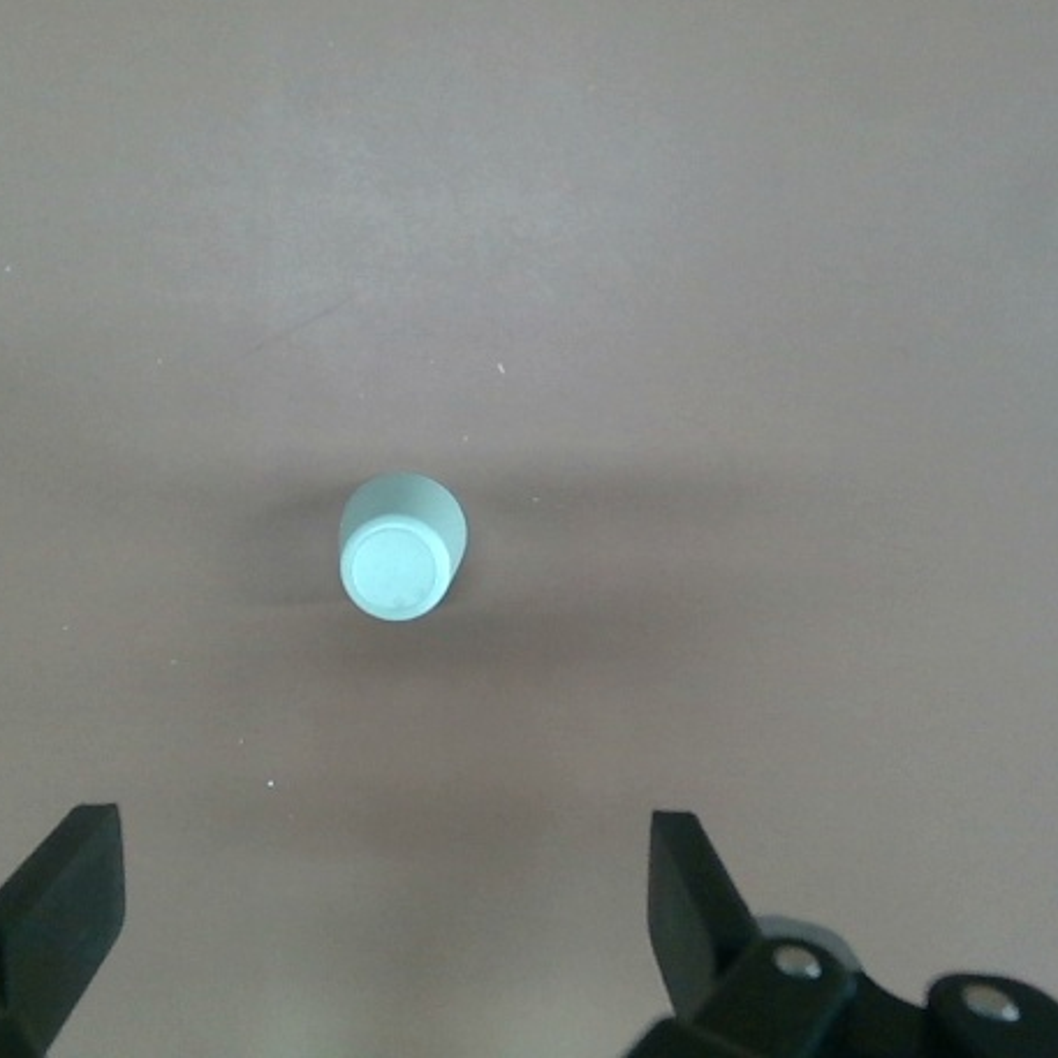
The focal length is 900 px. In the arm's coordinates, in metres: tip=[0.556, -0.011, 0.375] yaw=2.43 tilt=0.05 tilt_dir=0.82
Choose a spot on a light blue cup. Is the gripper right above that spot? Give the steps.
Light blue cup: pixel (406, 531)
Where the gripper would land: (428, 530)
Offset right in the picture: about -0.012 m
Offset up in the picture: about 0.000 m
Picture right, in the arm's axes = (cos(yaw), sin(yaw)) = (cos(2.43), sin(2.43)) = (-0.757, 0.653)
Picture up, in the arm's axes = (-sin(yaw), cos(yaw)) = (-0.653, -0.757)
Move = offset right * picture right + offset up * picture up = -0.012 * (-0.757, 0.653) + 0.000 * (-0.653, -0.757) = (0.009, -0.008) m
Goal = tip + move = (0.556, -0.011) + (0.009, -0.008) = (0.565, -0.019) m
Distance to move = sqrt(0.009^2 + (-0.008)^2) = 0.012 m
Lined up (within 0.02 m)? 0.012 < 0.02, so yes
